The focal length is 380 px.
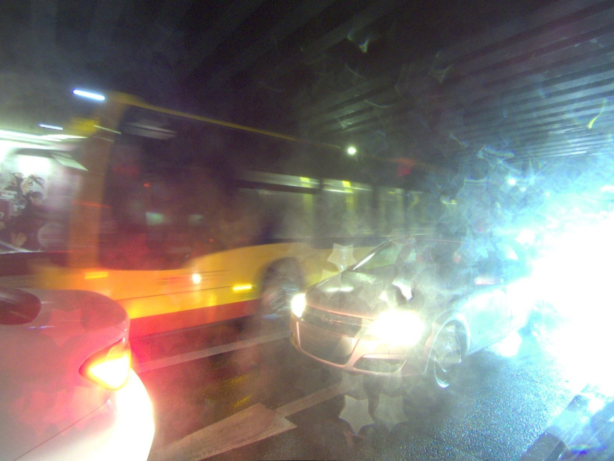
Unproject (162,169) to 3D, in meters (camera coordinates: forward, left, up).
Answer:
(4.33, 1.67, 0.68)

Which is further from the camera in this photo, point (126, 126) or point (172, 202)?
point (172, 202)

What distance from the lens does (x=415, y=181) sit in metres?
8.51

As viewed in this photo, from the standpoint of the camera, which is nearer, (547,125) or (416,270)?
(416,270)

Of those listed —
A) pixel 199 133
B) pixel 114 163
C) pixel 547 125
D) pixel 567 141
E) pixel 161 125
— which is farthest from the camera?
pixel 567 141

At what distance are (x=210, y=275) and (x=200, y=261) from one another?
0.21 m

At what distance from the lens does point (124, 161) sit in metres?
4.11

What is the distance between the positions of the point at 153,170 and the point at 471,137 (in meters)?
15.7

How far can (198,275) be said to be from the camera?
466cm

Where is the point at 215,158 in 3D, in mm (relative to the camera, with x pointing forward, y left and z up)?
(4752, 1148, 875)

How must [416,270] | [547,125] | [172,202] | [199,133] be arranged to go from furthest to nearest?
[547,125]
[416,270]
[172,202]
[199,133]

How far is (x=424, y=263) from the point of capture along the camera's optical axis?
5448 mm

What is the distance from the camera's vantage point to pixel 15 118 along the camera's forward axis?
28.6 ft

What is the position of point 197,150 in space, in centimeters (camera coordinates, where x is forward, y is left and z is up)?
(464, 136, 95)

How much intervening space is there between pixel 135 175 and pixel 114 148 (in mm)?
411

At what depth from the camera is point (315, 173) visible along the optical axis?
20.6 feet

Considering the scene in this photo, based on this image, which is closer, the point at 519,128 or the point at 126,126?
the point at 126,126

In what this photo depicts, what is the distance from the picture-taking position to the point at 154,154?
4.14 meters

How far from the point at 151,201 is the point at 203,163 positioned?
82 centimetres

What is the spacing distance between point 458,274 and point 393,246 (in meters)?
1.05

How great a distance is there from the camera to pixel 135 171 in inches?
159

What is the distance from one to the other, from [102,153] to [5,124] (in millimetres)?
6766

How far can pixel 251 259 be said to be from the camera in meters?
5.24
